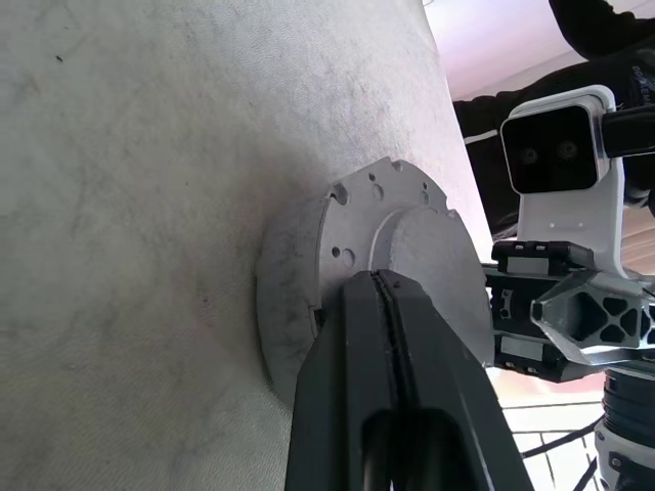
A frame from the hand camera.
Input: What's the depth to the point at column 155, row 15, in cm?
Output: 11.2 centimeters
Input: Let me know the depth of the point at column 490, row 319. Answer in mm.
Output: 144 millimeters
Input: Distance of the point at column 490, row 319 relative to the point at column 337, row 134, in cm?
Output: 11.0 centimeters
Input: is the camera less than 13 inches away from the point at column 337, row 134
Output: yes
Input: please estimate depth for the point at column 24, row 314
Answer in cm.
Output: 7.0 centimeters
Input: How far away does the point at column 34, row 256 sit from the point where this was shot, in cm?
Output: 7.3 centimeters
